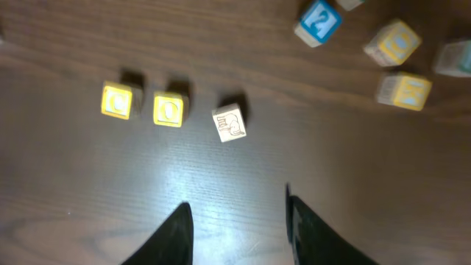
the yellow cube at pixel column 169, row 104 vs the yellow-topped cube at pixel column 116, row 99 gripper proximity ... the yellow cube
